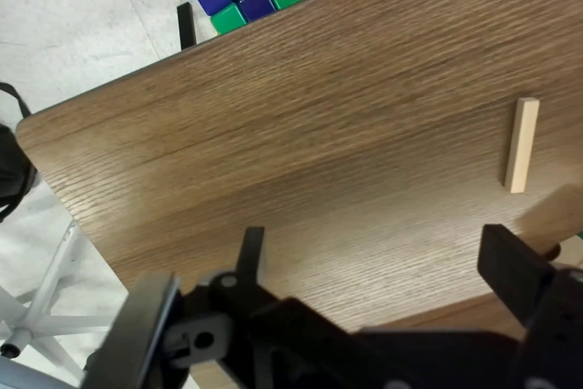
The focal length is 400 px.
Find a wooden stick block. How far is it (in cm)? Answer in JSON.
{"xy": [522, 145], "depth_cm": 28.3}
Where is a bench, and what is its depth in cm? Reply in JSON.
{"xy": [285, 135], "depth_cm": 28.6}
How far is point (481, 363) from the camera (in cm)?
8.4
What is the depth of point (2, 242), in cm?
115.9
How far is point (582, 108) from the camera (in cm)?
28.0
